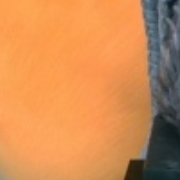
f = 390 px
From where the picture was taken, the orange plush near (40,78) is about 0.116 meters away.
The distance between the camera and point (56,99) comes out to 0.112 meters.
Of point (15,83) and point (116,17), the camera is closer to point (116,17).
Point (62,6) has a depth from the camera of 0.111 meters.
The camera is separated from point (9,0) by 0.120 meters.
Subtracting the depth of point (47,0) from that of point (6,99) gives 0.022 meters.
A straight line from the orange plush near (40,78) to point (56,99) would be 0.008 meters long.
